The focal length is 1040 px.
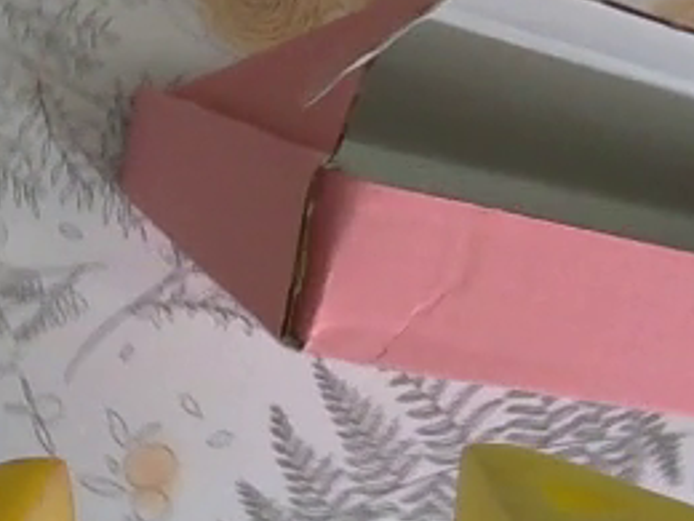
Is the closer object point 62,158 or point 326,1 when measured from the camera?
point 62,158

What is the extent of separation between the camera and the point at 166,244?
27.0cm

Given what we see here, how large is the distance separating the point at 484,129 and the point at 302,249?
116 mm

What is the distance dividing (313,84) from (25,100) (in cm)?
11.9

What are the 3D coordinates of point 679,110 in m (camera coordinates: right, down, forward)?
(0.060, -0.028, 0.194)

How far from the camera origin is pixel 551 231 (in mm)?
158

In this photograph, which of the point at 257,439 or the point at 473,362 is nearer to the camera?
the point at 473,362

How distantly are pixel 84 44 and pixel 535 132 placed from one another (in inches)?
4.50

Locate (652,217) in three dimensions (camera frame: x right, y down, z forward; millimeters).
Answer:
(94, -14, 333)

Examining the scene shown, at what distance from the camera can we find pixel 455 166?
0.301 m

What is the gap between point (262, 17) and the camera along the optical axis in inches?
10.94

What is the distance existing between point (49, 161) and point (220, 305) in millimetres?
59

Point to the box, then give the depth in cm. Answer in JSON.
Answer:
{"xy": [665, 313], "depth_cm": 16.9}

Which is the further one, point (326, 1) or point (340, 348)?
point (326, 1)

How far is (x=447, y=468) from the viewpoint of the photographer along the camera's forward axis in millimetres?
307

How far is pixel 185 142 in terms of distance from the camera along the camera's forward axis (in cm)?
21.2

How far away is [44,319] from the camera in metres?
0.257

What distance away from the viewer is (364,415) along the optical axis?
295mm
